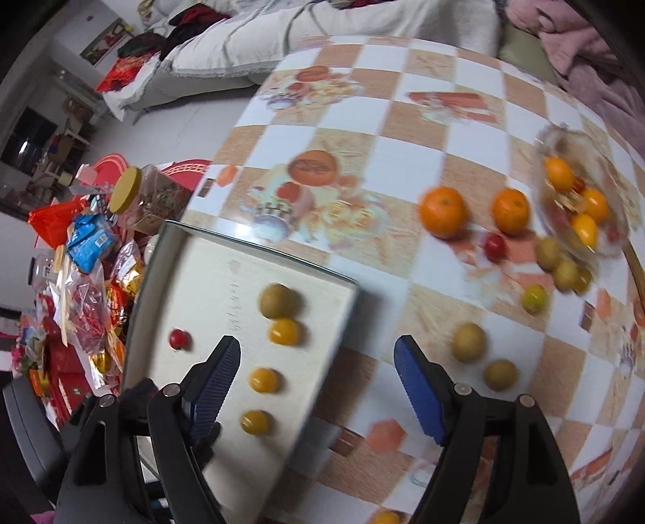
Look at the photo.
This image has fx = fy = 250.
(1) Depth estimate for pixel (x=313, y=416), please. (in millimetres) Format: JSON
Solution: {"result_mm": 179}
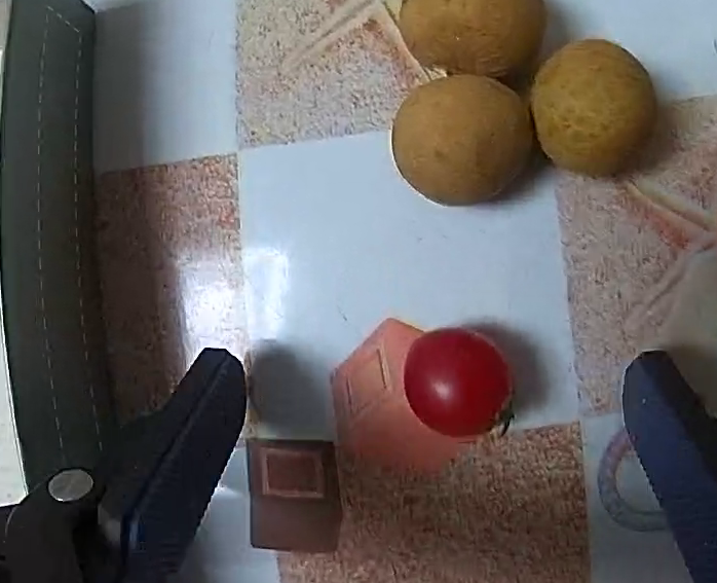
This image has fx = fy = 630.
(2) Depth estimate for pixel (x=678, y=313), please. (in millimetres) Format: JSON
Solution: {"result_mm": 119}
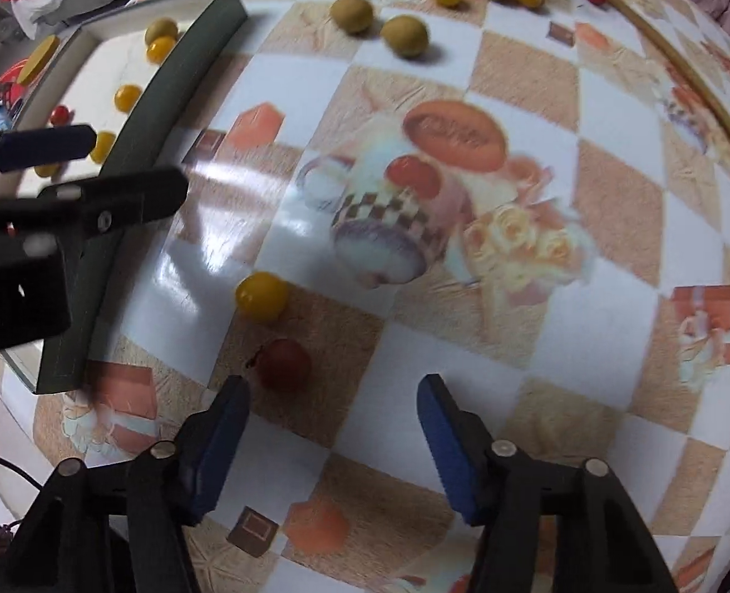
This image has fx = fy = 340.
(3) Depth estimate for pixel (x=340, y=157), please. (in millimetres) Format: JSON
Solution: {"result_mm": 156}
